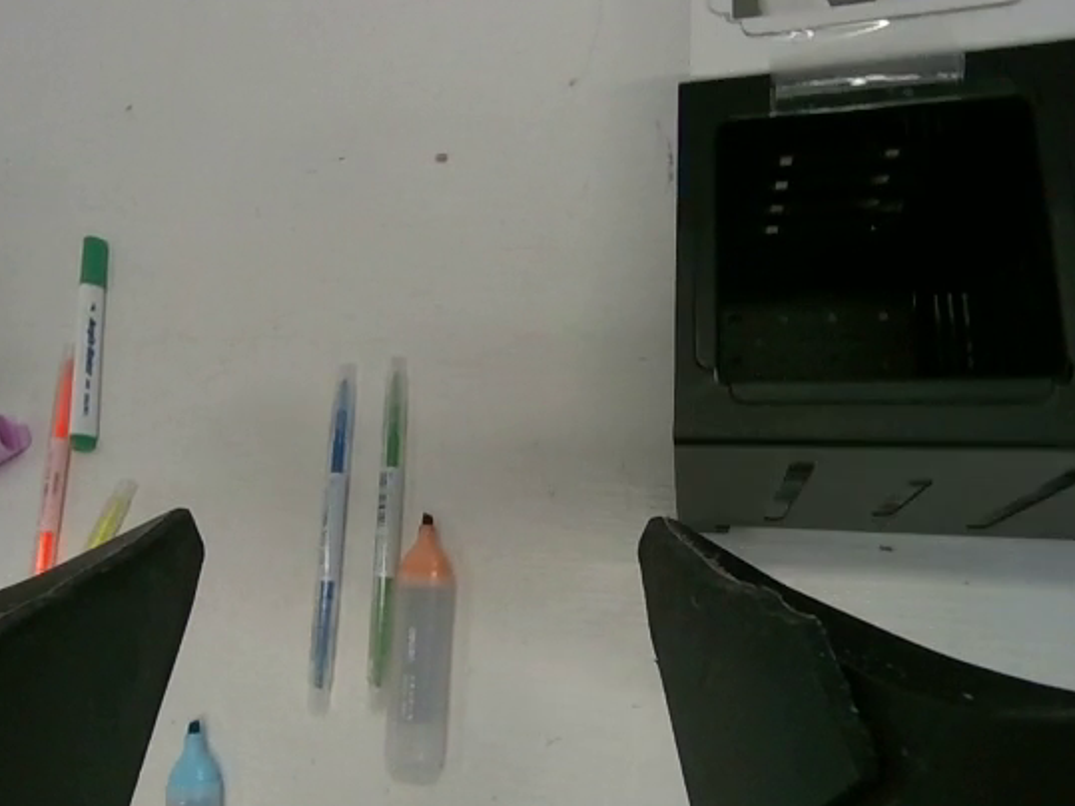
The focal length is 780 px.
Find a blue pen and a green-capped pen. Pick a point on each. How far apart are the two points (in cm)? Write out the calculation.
Blue pen: pixel (196, 787), depth ≈ 33.1 cm
Green-capped pen: pixel (395, 396), depth ≈ 36.2 cm
Offset in the image plane ≈ 18.8 cm
Depth offset = 36.2 - 33.1 = 3.1 cm
Straight-line distance = sqrt(offset in the image plane^2 + depth offset^2) = sqrt(18.8^2 + 3.1^2) = 19.1 cm
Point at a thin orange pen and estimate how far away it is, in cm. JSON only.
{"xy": [58, 437], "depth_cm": 41.0}
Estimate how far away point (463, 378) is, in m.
0.356
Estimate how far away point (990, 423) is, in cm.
17.4
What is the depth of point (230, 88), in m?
0.443
